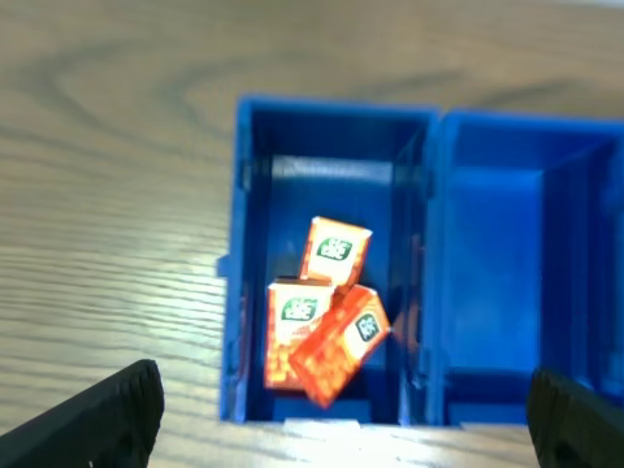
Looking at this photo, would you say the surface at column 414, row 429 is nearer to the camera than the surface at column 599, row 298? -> no
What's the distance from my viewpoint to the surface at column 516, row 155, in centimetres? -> Close to 24.7 cm.
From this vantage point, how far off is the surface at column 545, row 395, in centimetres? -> 8.1 cm.
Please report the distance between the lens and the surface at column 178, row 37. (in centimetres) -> Approximately 29.5 cm.
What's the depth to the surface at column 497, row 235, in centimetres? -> Roughly 27.9 cm from the viewpoint.
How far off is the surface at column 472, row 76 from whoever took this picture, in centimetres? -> Its depth is about 29.2 cm.
